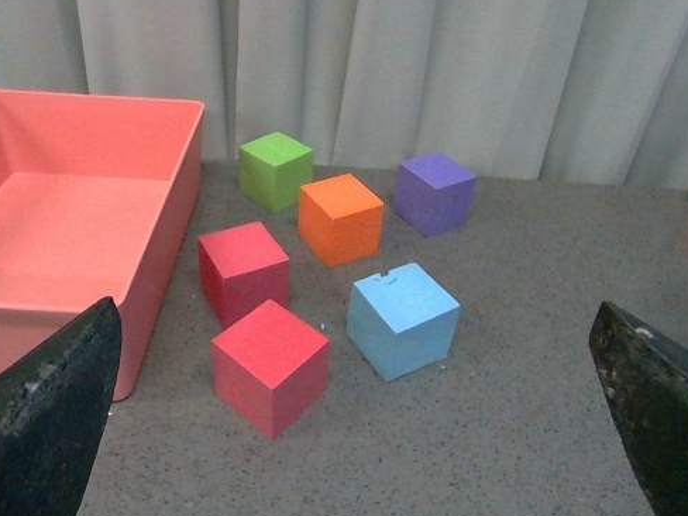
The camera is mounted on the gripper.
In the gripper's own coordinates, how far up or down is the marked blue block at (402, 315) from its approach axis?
20.3 centimetres down
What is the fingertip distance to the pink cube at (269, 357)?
28.6 centimetres
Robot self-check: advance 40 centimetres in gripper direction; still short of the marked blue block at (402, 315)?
no
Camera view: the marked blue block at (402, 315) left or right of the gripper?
right
